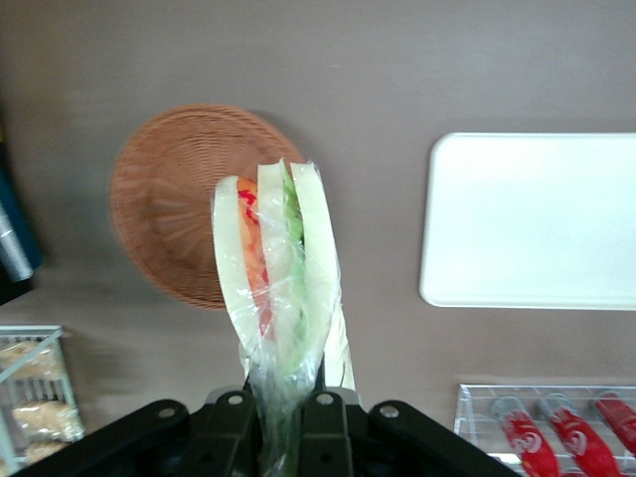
Q: What is the range offset of the surface at x=594, y=140 behind the sandwich at x=278, y=278? Use mm. A rough figure will do.
A: Around 375 mm
Q: Can you tell how far the surface at x=534, y=214 is from the camera? Use mm. A rough figure will do.
A: Around 562 mm
Q: How far does the camera sit from the cream-beige tray at x=537, y=219? Use mm. A rough figure will do.
A: Around 564 mm
Q: Report the depth value at the basket at x=170, y=199. Use mm. A rough figure will do.
A: Around 574 mm
Q: how far apart the cream-beige tray at x=537, y=219 and the sandwich at x=278, y=278
Use mm. A rough figure will do.
A: Around 535 mm
